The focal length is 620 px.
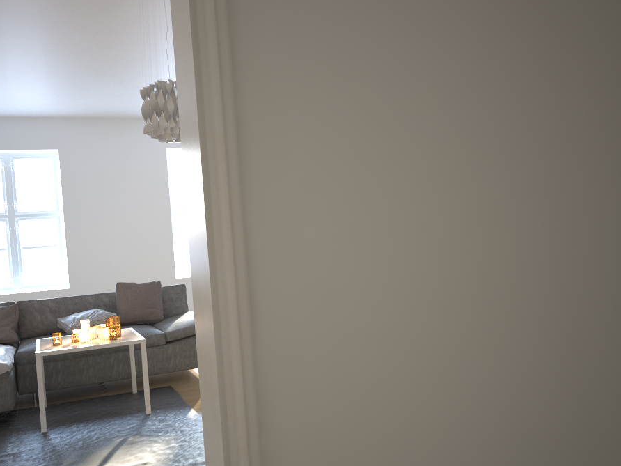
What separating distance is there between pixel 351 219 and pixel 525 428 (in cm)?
58

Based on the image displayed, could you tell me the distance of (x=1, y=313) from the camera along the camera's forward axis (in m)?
5.10

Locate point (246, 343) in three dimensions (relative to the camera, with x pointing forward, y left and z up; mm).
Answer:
(1020, 106, -184)

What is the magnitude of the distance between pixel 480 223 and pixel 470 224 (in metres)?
0.02

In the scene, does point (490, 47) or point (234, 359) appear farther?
point (490, 47)

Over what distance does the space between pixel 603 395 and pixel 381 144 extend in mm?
753

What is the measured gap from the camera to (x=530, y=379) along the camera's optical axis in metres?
1.27

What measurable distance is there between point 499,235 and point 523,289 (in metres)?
0.13

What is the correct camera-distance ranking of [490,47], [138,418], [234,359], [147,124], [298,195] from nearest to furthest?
[234,359], [298,195], [490,47], [147,124], [138,418]

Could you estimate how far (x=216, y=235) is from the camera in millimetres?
1022

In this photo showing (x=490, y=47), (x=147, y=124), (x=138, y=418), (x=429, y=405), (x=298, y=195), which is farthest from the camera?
(x=138, y=418)

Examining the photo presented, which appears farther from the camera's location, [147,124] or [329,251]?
[147,124]

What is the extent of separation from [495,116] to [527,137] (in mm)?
90

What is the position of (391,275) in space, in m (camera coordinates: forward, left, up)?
(1.15, -0.15, -0.08)

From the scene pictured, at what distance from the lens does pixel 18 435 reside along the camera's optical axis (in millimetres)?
3776

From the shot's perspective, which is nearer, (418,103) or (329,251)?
(329,251)

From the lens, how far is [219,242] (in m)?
1.02

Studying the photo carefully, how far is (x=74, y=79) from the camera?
5969 mm

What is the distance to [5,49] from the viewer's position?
4993 millimetres

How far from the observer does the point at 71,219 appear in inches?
299

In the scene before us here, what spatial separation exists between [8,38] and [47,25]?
1.45 ft

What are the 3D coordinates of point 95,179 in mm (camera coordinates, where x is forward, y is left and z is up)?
(7718, 2697, 670)

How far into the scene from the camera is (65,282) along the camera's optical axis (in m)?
7.72
